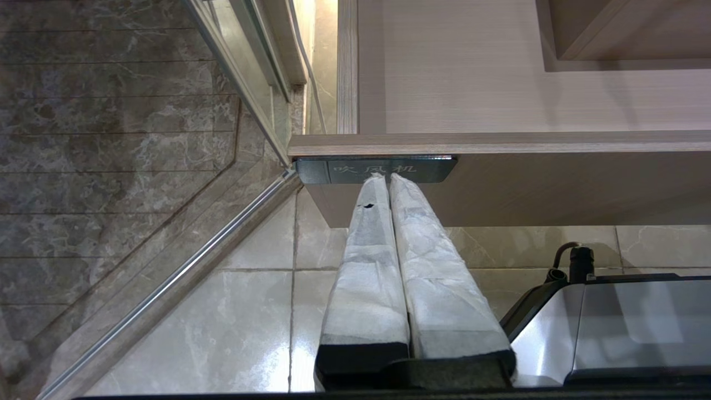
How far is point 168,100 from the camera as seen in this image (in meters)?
0.696

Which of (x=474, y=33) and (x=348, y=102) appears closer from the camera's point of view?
(x=348, y=102)

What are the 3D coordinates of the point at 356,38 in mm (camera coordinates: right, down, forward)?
(5, -141, 298)

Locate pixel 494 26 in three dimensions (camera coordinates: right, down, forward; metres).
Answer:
(0.182, -0.229, 0.448)

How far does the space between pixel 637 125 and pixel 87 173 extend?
84.2 centimetres

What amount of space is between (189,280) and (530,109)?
0.562 metres

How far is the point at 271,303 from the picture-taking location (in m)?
0.609

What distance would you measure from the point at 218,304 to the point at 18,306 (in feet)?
1.065

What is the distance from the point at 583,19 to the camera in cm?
38.4

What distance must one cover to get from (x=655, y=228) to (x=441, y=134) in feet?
2.159

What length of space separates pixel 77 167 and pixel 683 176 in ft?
2.750

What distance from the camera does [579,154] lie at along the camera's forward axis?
0.207 m

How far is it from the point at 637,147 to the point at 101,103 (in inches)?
32.59

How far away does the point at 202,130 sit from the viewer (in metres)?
0.679

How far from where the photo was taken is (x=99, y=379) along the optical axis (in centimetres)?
57.8

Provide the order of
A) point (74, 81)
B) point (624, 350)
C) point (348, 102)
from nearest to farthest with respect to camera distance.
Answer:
point (348, 102), point (624, 350), point (74, 81)

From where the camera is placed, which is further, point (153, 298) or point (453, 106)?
point (153, 298)

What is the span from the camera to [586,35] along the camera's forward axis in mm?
391

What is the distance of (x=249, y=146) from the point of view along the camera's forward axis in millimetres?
674

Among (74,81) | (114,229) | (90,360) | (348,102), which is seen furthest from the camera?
(74,81)

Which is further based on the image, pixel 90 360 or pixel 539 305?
pixel 90 360

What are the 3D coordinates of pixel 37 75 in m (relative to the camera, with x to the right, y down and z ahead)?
(-0.616, -0.262, 0.713)

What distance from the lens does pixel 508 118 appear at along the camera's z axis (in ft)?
1.368
